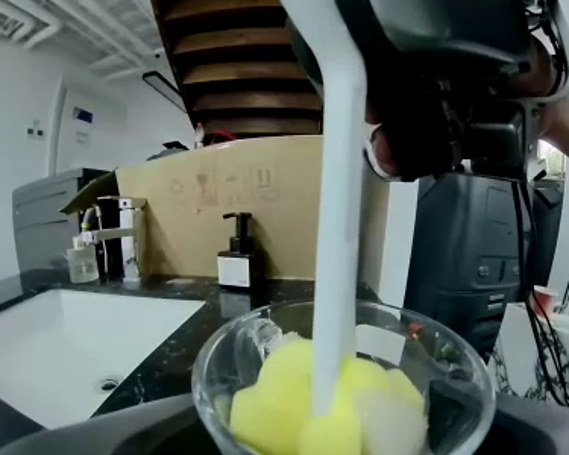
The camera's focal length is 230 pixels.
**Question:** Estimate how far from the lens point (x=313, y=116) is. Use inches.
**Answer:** 84.1

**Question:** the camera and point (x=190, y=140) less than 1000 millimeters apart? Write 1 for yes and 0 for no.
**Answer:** 0

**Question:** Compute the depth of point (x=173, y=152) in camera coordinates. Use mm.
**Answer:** 1398

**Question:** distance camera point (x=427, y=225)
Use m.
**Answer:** 0.765

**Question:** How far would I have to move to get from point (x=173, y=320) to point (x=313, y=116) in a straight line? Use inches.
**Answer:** 87.6

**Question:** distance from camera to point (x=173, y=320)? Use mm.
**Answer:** 290

